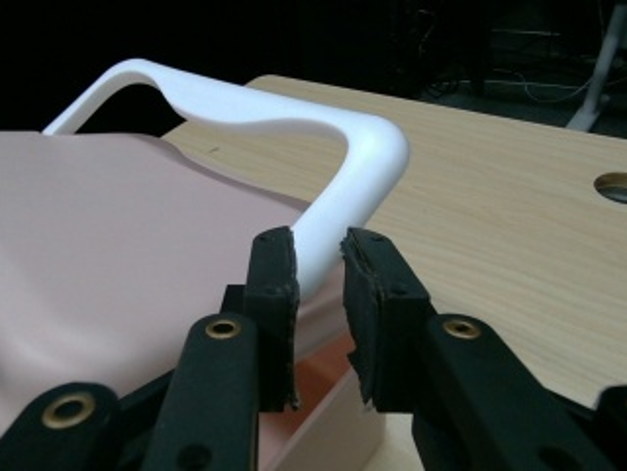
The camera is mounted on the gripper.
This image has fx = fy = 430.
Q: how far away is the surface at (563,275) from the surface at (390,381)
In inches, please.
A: roughly 13.0 in
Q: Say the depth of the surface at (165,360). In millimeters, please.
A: Around 93 mm.
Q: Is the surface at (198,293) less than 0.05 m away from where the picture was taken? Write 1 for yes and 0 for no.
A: 0
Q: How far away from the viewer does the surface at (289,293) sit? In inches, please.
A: Roughly 3.0 in.
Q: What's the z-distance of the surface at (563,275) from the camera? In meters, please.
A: That's 0.354 m.
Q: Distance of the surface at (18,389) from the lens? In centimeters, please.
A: Approximately 8.6 cm.
